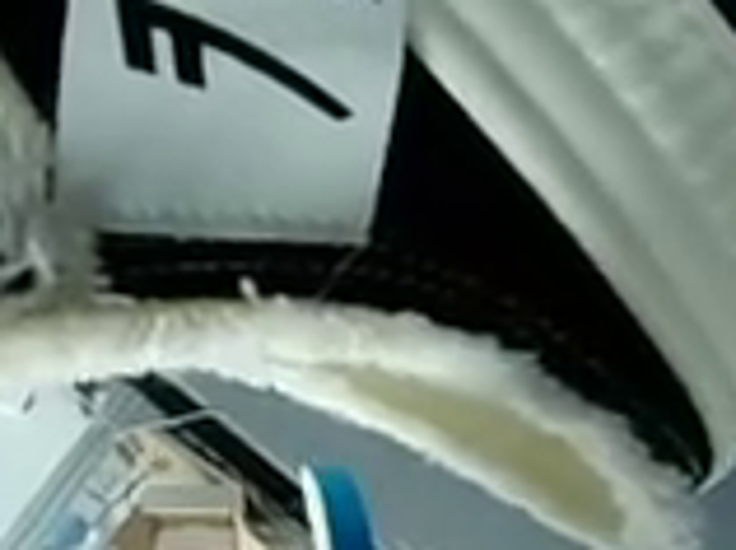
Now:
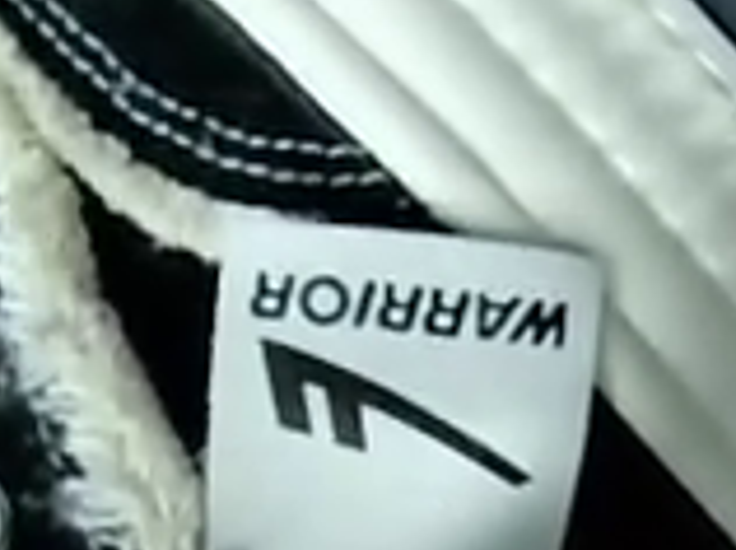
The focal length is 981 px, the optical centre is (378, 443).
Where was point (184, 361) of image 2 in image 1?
[33, 32]
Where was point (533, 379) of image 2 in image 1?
[354, 28]
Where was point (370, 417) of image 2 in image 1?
[210, 57]
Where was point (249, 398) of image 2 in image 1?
[100, 43]
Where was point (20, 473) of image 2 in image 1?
out of view
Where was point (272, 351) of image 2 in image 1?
[124, 1]
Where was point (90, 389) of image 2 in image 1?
out of view
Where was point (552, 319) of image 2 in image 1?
out of view
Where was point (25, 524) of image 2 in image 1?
out of view
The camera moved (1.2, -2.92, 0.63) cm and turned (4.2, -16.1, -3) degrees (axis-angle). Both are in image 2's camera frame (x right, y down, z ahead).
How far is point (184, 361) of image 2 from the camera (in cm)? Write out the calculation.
In image 1: (33, 32)
Lens distortion: too large to triangulate
Depth by eye: about 9.3 cm
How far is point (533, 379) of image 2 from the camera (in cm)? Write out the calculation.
In image 1: (354, 28)
Lens distortion: too large to triangulate
Depth by eye: about 8.7 cm
